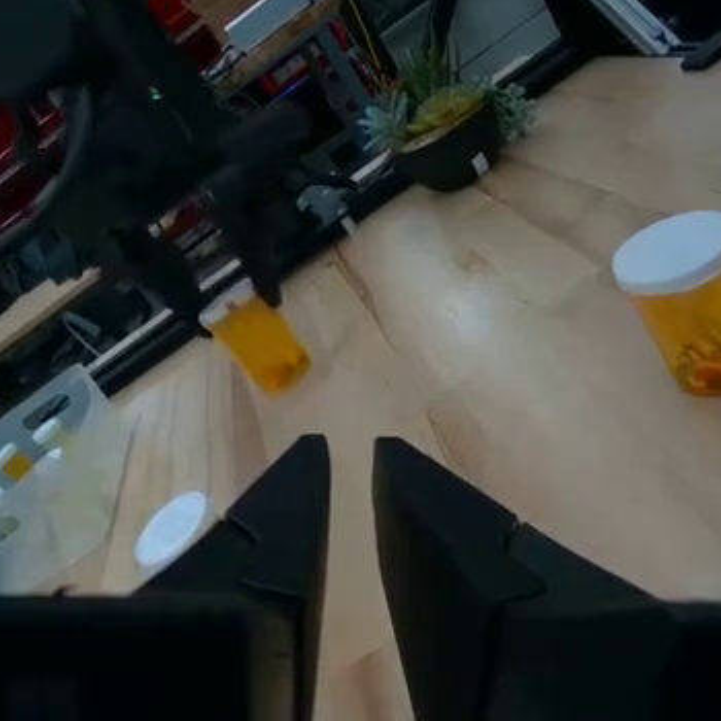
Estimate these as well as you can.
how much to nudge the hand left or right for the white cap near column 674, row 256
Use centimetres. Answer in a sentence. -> For the fingers to line up with the white cap near column 674, row 256, the hand should shift 13.2 centimetres to the right.
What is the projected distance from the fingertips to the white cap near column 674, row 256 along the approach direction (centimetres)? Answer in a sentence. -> Counting only the direction the gripper points, the white cap near column 674, row 256 is ahead of the jaw tips by 15.6 centimetres.
